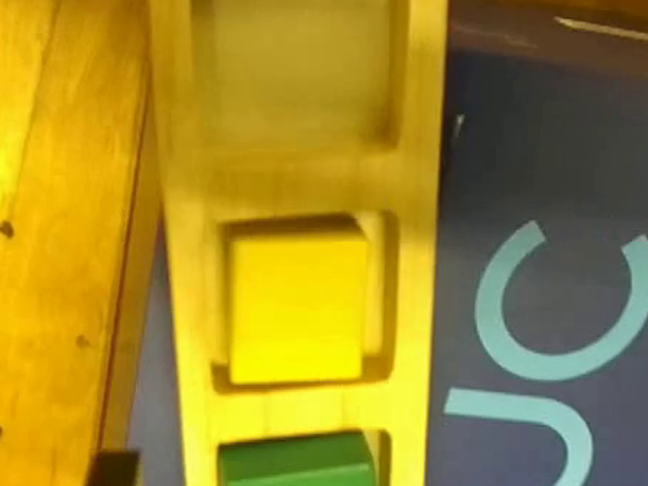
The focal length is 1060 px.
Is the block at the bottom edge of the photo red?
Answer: No, the block at the bottom edge is green.
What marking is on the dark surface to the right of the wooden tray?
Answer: Large light-blue letters
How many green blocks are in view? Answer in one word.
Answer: One
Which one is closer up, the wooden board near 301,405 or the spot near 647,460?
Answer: wooden board
